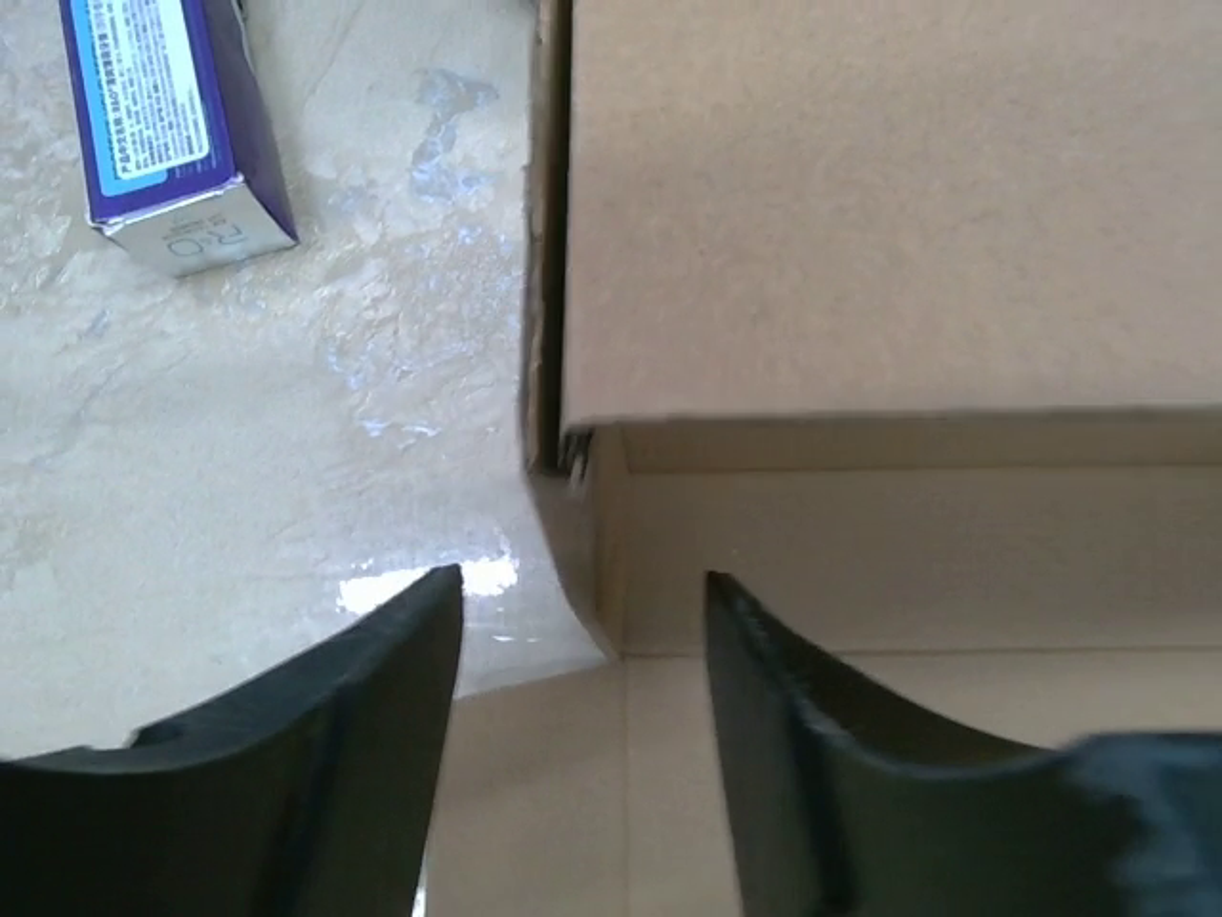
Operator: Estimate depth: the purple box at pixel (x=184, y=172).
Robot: Approx. 230 mm.
